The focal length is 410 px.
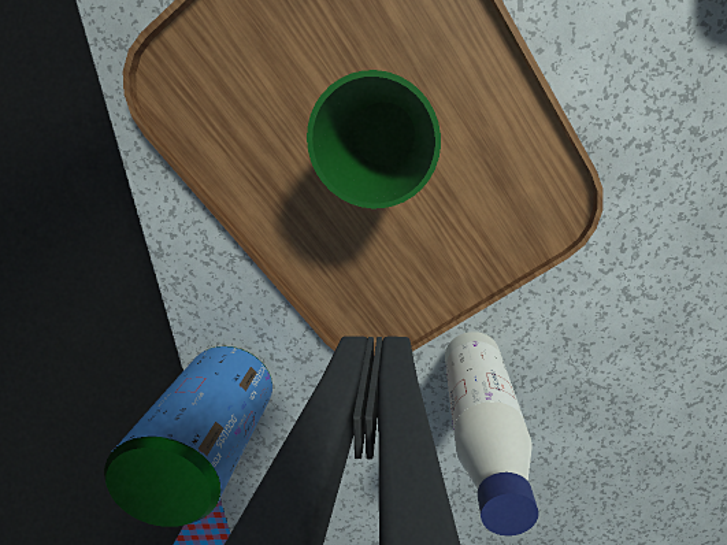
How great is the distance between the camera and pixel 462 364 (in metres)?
0.302

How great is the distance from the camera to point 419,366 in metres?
0.355

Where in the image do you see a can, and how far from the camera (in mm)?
(190,440), 276 mm

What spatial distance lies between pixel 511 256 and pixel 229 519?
391mm

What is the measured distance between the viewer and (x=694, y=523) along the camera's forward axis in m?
0.386

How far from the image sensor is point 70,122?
2.239ft

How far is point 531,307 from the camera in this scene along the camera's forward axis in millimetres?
321

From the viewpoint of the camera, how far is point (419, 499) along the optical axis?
2.81 inches

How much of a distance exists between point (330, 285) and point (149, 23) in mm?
214

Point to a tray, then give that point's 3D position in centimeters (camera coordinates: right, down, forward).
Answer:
(323, 23), at (-2.4, -16.3, 26.1)

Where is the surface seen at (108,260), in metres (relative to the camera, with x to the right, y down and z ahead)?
(-0.430, -0.023, 0.754)

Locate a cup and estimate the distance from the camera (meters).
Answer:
[374,138], 0.281 meters

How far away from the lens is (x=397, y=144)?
0.918 ft

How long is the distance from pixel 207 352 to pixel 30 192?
0.456 m

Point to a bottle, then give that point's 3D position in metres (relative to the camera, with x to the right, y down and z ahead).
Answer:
(490, 433), at (0.077, 0.094, 0.238)

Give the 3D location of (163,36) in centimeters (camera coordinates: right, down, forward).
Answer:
(-13.0, -15.8, 27.8)

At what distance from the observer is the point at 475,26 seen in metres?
0.249
